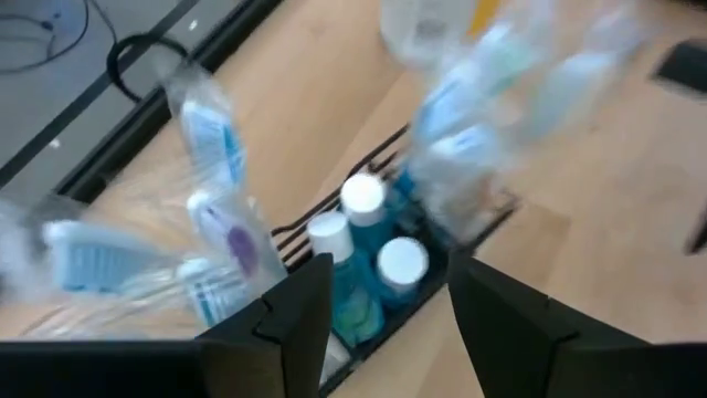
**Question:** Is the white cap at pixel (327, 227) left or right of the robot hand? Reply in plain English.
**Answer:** Relative to the gripper, the white cap at pixel (327, 227) is on the left.

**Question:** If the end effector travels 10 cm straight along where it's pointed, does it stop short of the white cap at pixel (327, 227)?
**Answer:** no

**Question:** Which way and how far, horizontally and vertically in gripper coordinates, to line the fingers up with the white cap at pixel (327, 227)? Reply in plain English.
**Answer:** The sideways and vertical offset from the gripper's axis to the white cap at pixel (327, 227) is 2.6 cm left and 2.2 cm down.

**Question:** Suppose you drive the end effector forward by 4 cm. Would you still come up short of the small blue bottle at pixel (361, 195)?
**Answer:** yes

